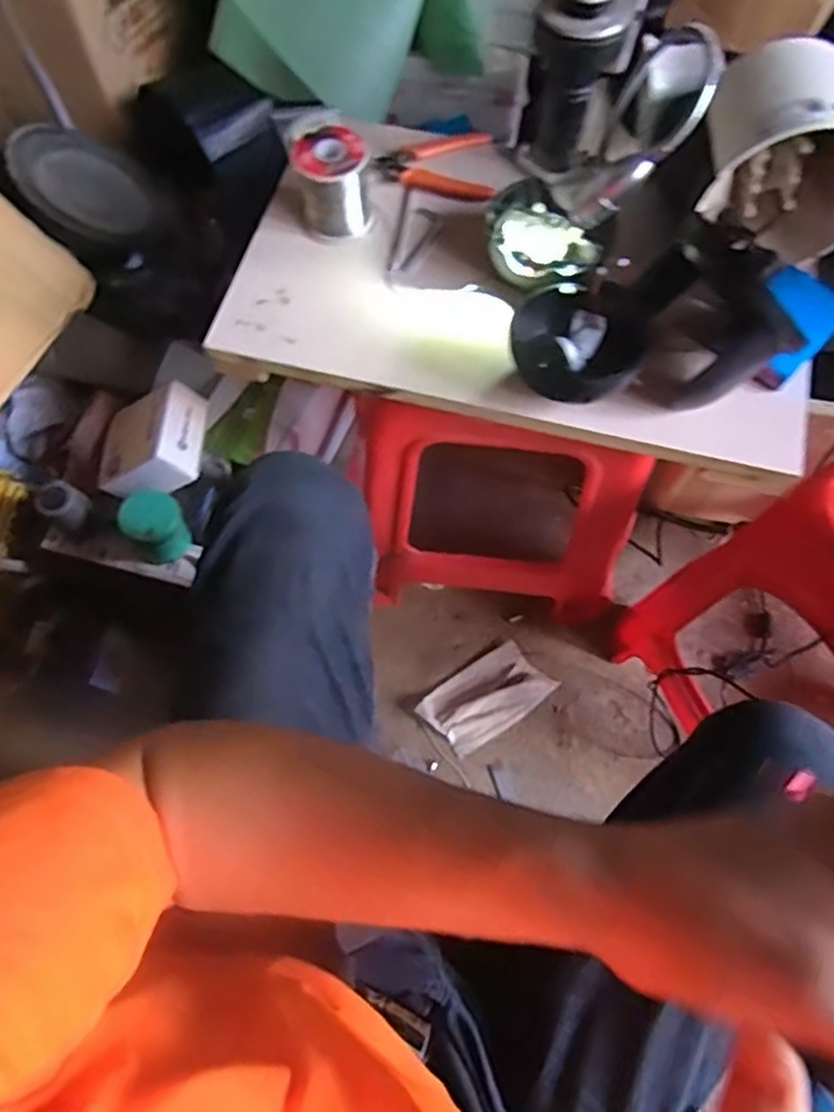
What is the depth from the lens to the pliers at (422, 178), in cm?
64.7
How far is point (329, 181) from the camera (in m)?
0.575
